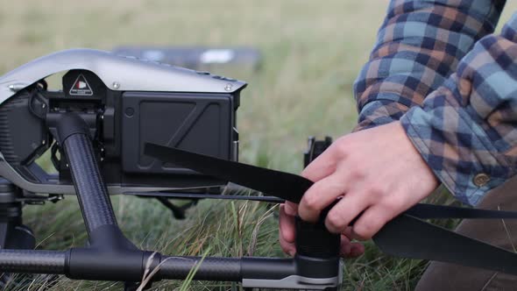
1. To grasp the drone battery compartment at (174,127), what opening width is needed? No need to be exact.
11 cm
2. How far from the camera would you say the shirt cuff at (455,151) is? No need to be exact.
89 cm
3. Say the depth of the drone battery compartment at (174,127). No need to be exact.
111 cm
4. what depth is the propeller blade at (235,173) at
No need to be exact.
95 cm
